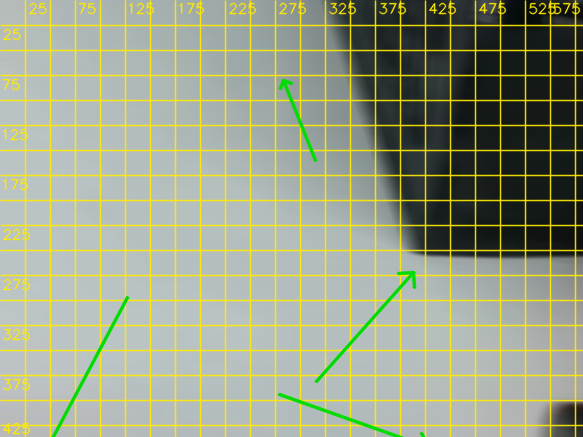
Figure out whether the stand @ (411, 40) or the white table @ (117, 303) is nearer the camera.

The white table.

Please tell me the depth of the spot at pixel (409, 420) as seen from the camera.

Around 32.4 centimeters.

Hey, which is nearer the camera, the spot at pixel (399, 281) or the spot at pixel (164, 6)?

The spot at pixel (399, 281).

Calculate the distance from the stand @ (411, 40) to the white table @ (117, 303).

Around 14.7 centimeters.

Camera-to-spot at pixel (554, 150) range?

Around 36.8 centimeters.

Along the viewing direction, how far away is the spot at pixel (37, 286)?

Around 34.2 centimeters.

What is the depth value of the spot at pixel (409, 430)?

Around 32.1 centimeters.

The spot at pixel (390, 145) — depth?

Around 42.0 centimeters.

